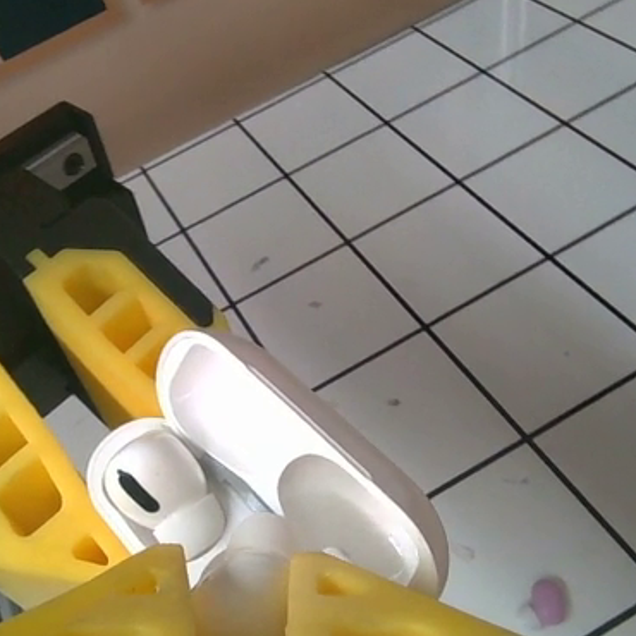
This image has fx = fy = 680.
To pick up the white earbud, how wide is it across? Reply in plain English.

roughly 1.4 cm

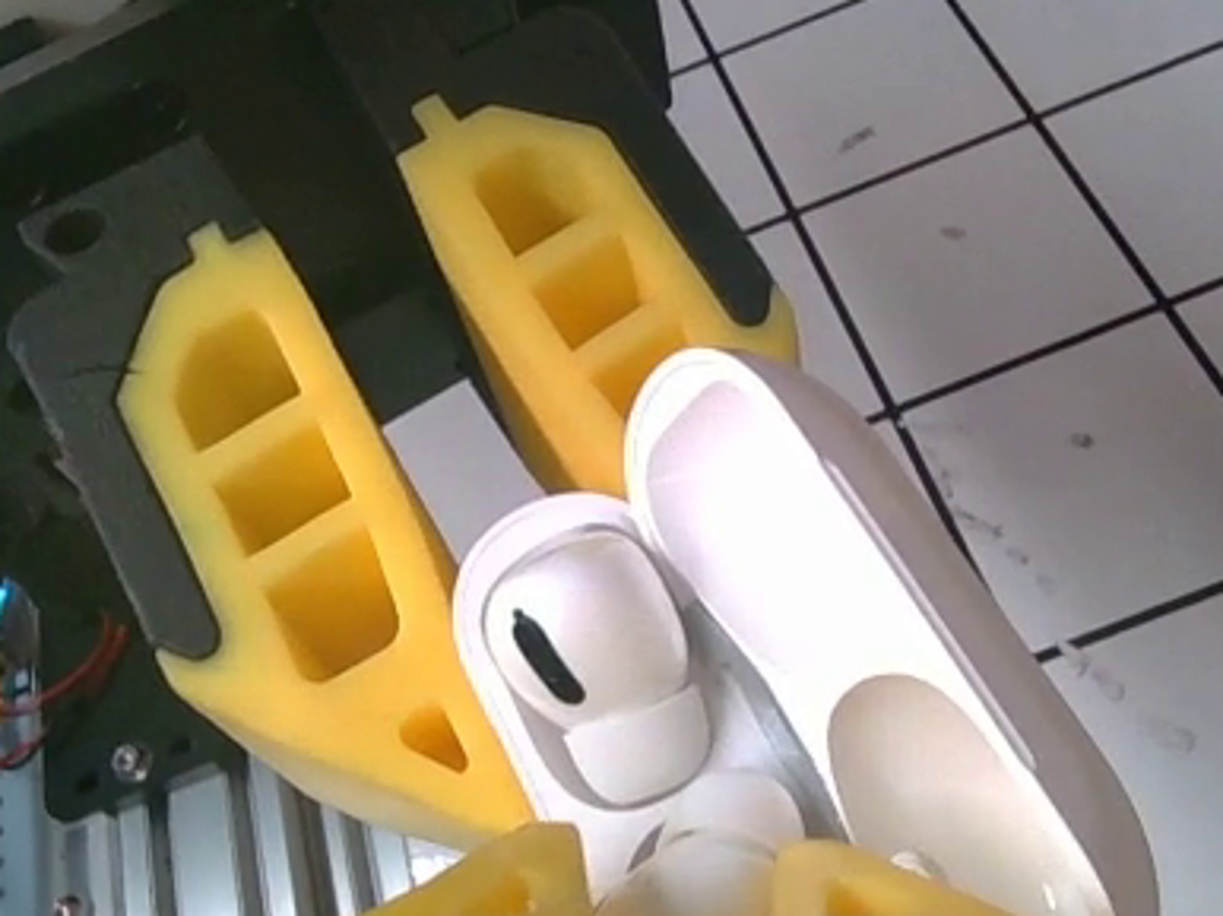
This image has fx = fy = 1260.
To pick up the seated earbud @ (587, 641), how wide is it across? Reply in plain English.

roughly 1.3 cm

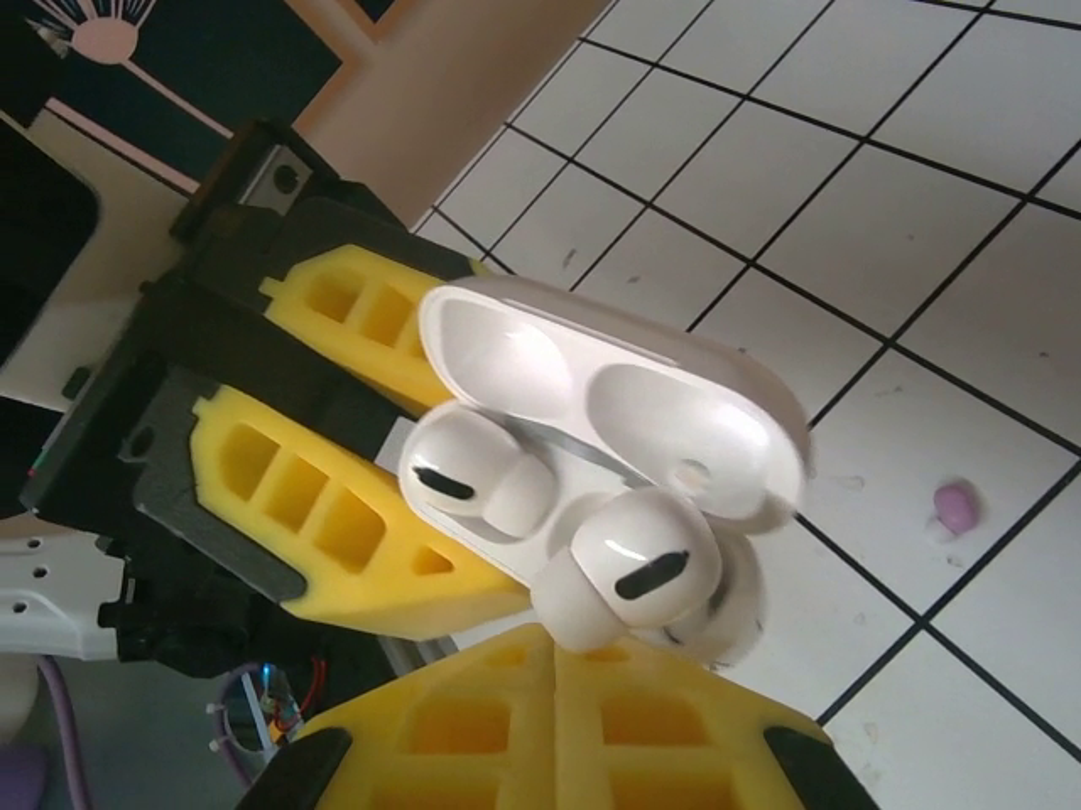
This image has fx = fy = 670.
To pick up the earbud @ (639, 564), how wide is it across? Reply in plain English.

roughly 1.4 cm

